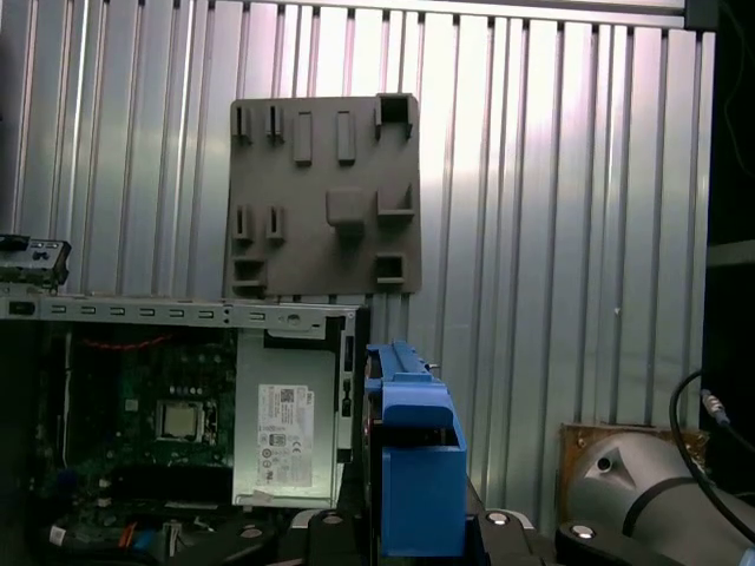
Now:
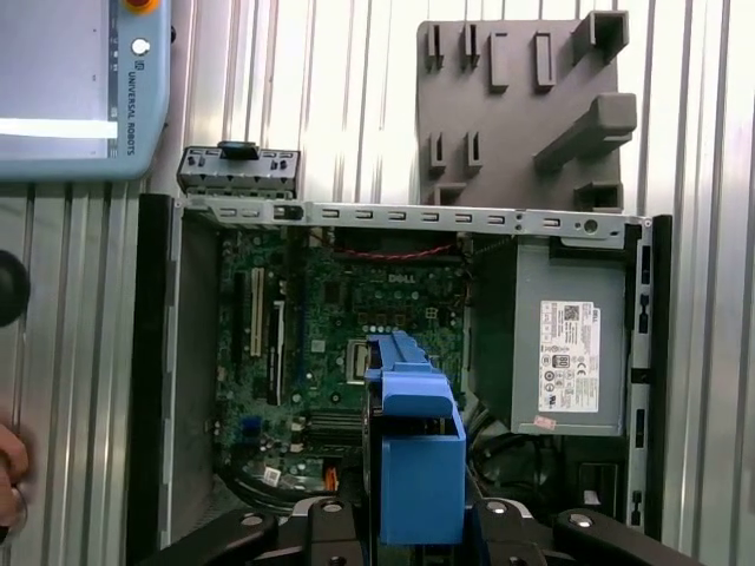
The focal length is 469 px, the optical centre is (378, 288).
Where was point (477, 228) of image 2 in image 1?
[189, 322]
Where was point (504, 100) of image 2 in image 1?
[310, 173]
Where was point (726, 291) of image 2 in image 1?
[524, 351]
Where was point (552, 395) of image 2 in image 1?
[269, 471]
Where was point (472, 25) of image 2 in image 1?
[273, 106]
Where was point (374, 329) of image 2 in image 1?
[180, 390]
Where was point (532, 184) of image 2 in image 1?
[337, 251]
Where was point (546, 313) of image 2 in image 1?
[264, 395]
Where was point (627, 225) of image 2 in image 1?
[328, 318]
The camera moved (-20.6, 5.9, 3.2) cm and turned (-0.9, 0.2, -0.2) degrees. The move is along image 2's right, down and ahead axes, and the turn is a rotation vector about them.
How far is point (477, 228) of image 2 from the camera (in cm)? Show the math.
Same point in image 1: (189, 322)
Lens distortion: small
With the camera's turn undone = (189, 322) rotated by (0.9, -0.2, 0.2) degrees = (187, 314)
Shift in x = 187 - 477 = -290 px
Pixels from centre = 187 - 378 = -191 px
Depth = (focal length * move right - pixels from centre * move ahead) / shift = (469 * (-20.6) - (-191) * 3.2) / (-290) = (-9661.4 - (-611.2)) / (-290) = -9050.2 / (-290) = 31.2 cm
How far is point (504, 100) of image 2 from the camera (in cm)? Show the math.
Same point in image 1: (310, 173)
Lens distortion: small
With the camera's turn undone = (310, 173) rotated by (0.9, -0.2, 0.2) degrees = (308, 165)
Shift in x = 308 - 504 = -196 px
Pixels from centre = 308 - 378 = -70 px
Depth = (focal length * move right - pixels from centre * move ahead) / shift = (469 * (-20.6) - (-70) * 3.2) / (-196) = (-9661.4 - (-224)) / (-196) = -9437.4 / (-196) = 48.1 cm
